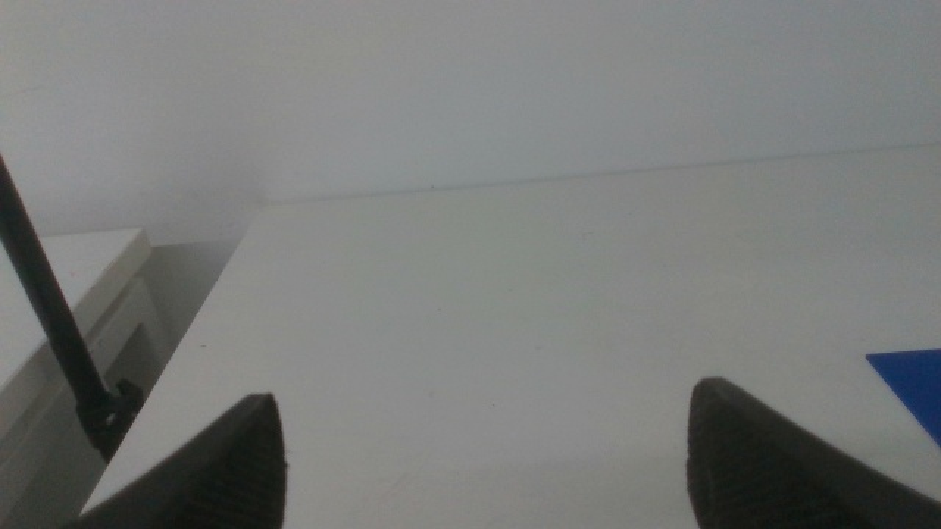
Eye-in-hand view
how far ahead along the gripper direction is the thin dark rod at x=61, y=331 0.283 metres
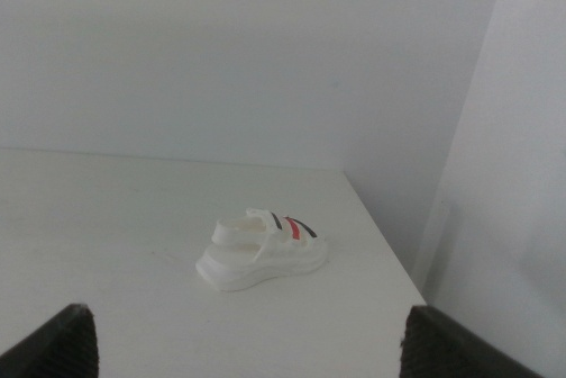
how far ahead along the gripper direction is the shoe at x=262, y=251 0.270 metres
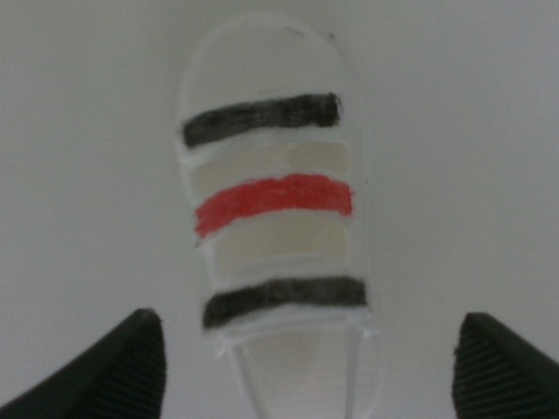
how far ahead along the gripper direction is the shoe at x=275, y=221 0.046 metres
